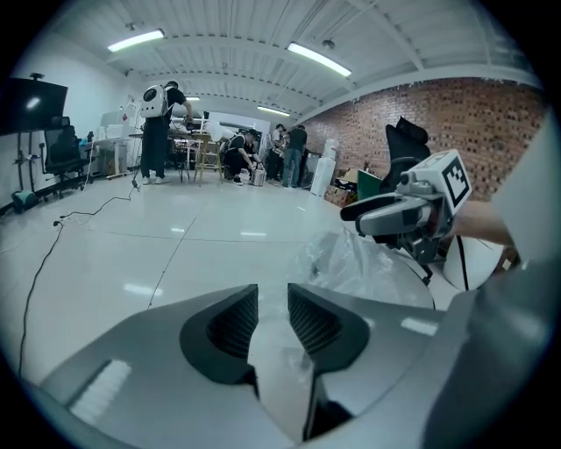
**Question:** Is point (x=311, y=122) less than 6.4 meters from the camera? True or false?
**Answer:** True

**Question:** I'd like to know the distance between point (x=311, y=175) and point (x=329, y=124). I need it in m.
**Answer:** 1.51 meters

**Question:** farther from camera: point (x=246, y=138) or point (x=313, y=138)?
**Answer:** Point (x=313, y=138)

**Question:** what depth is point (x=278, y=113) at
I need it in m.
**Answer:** 4.40 meters

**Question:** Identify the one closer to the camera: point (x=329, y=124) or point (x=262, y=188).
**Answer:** Point (x=262, y=188)

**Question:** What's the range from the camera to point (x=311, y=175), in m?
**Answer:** 3.40 meters

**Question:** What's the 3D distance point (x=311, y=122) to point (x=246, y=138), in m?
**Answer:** 2.91 meters

